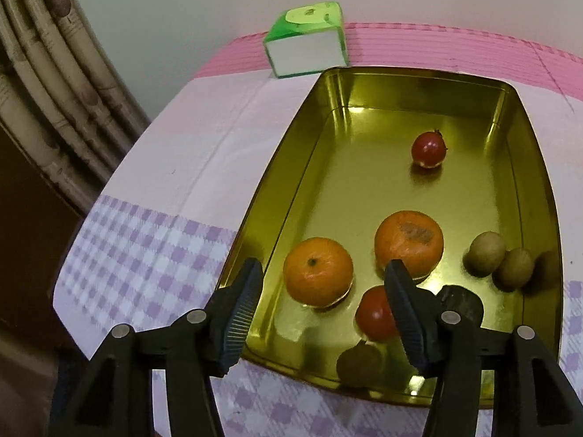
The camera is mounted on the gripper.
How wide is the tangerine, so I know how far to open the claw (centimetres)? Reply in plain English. About 4 centimetres across.
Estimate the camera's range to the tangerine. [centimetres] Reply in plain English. Approximately 14 centimetres.
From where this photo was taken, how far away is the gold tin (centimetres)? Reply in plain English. 13 centimetres.
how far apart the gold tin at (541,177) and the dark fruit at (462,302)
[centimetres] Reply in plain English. Best guess: 9 centimetres.
